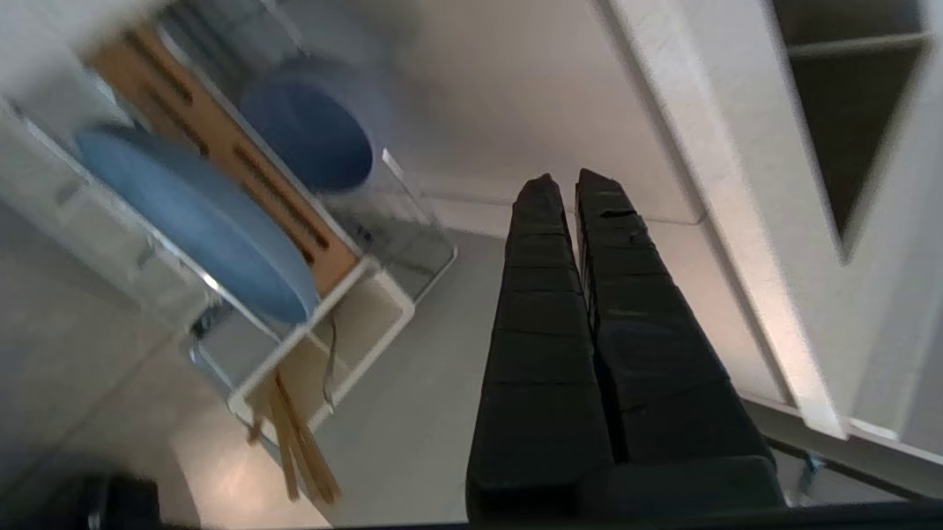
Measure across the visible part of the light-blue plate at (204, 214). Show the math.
True size ≈ 16.7 cm
Endpoints: (102, 125), (313, 309)
Size in pixels = sqrt((313 - 102)^2 + (309 - 125)^2) = 280 px
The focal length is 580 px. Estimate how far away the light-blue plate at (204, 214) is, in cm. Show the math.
Distance from the camera = focal length * true size / size in pixels = 580 * 16.7 / 280 = 34.6 cm
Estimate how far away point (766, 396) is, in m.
0.62
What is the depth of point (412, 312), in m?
0.50
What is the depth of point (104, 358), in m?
0.87
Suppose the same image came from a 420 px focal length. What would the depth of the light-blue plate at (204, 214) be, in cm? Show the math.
Distance from the camera = focal length * true size / size in pixels = 420 * 16.7 / 280 = 25.1 cm
